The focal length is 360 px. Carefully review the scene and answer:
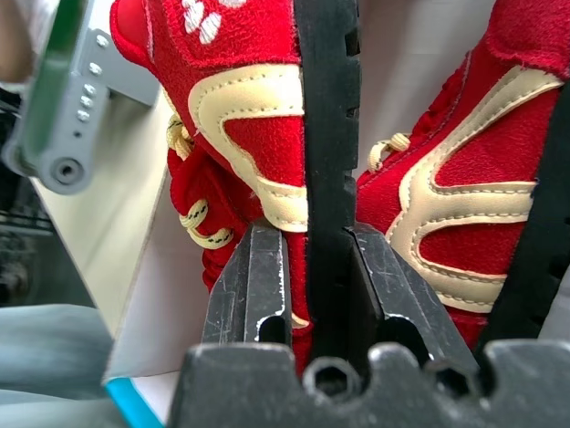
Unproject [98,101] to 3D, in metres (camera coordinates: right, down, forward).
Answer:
(-0.128, -0.077, 0.244)

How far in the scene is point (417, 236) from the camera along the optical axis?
9.4 cm

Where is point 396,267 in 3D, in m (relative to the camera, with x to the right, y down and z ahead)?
(0.021, 0.010, 0.069)

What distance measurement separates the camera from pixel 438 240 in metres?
0.090

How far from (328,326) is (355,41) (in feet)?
0.201

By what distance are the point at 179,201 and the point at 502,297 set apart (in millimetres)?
87

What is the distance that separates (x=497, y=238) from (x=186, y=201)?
82 millimetres

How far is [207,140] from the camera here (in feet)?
0.256

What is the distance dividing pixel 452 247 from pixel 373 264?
31 mm

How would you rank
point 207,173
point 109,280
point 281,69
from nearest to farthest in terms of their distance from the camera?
point 281,69 → point 207,173 → point 109,280

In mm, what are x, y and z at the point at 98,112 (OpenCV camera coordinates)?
(-129, -70, 245)

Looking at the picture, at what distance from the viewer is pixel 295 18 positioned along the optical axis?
66 millimetres

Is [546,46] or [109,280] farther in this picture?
[109,280]

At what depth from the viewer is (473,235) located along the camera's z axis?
89 millimetres

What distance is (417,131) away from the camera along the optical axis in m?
0.118

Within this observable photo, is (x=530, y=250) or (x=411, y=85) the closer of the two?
(x=530, y=250)

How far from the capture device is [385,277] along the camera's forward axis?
0.066 m

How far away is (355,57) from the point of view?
0.070 meters

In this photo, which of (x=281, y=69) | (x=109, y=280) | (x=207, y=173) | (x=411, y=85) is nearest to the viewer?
(x=281, y=69)

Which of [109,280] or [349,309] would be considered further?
[109,280]

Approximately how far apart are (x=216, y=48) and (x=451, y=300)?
7.6 cm

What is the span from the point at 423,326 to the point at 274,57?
53 mm

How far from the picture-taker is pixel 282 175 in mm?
73
